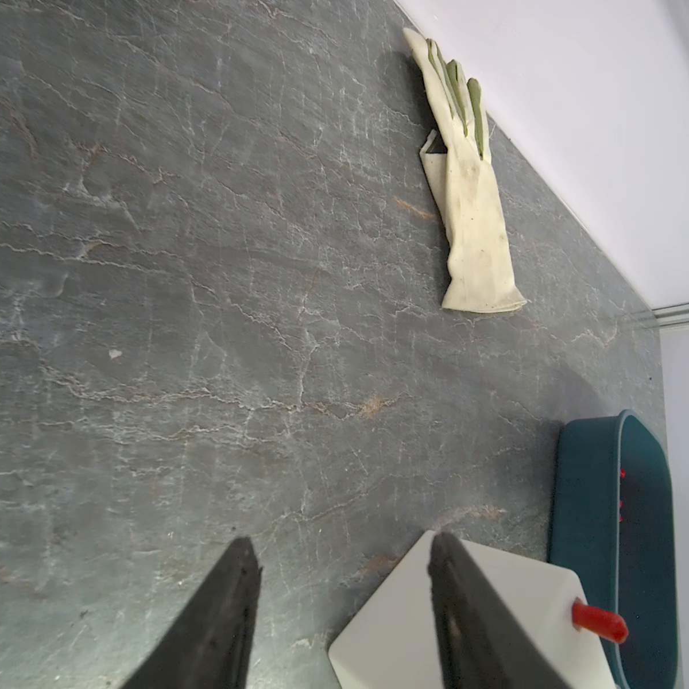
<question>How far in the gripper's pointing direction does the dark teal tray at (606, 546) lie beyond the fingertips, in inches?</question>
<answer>6.7 inches.</answer>
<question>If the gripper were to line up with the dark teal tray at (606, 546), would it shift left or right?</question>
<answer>Right.</answer>
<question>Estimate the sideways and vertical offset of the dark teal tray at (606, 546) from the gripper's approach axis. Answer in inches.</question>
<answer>Right: 9.6 inches, down: 8.9 inches.</answer>
